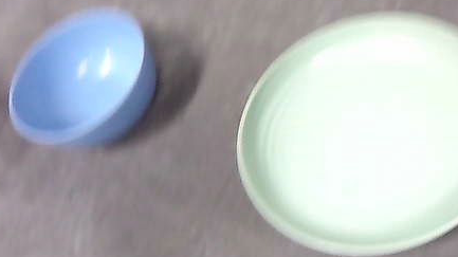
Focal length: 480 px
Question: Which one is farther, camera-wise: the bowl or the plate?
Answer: In this photo, of the bowl and the plate, the more distant one is the bowl.

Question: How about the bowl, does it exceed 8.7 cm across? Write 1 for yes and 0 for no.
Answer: 1

